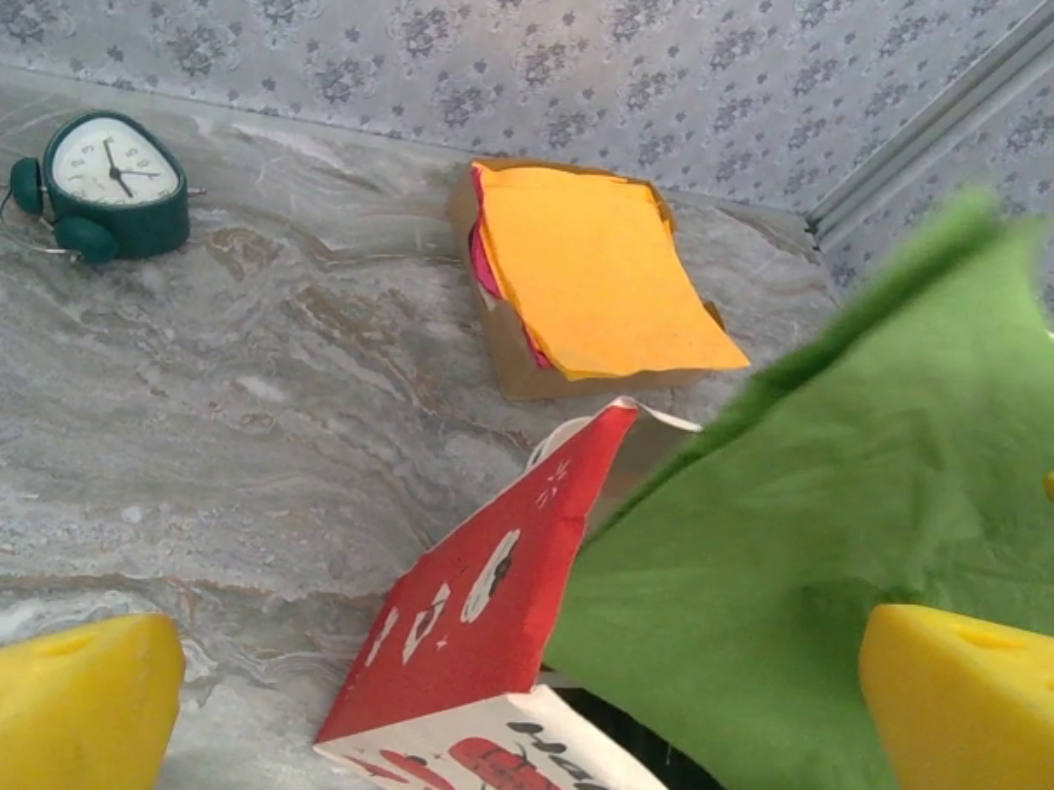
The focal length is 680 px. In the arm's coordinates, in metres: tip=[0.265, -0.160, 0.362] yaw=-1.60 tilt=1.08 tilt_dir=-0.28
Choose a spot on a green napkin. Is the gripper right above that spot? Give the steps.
Green napkin: at (812, 565)
Going straight down, the gripper lands at: (242, 779)
Offset right in the image ≈ 0.162 m
Offset up in the image ≈ 0.063 m
Image right, in the arm's axes = (cos(yaw), sin(yaw)) = (cos(-1.60), sin(-1.60)) = (-0.029, -1.000)
Image up, in the arm's axes = (-sin(yaw), cos(yaw)) = (1.000, -0.029)
Move = offset right × image right + offset up × image up = 0.162 × (-0.029, -1.000) + 0.063 × (1.000, -0.029) = (0.058, -0.164) m
Target = tip + move = (0.265, -0.160) + (0.058, -0.164) = (0.323, -0.324) m
Length of the move = √(0.058² + (-0.164)²) = 0.174 m
Lined up (within 0.02 m)? 0.174 ≥ 0.02, so no
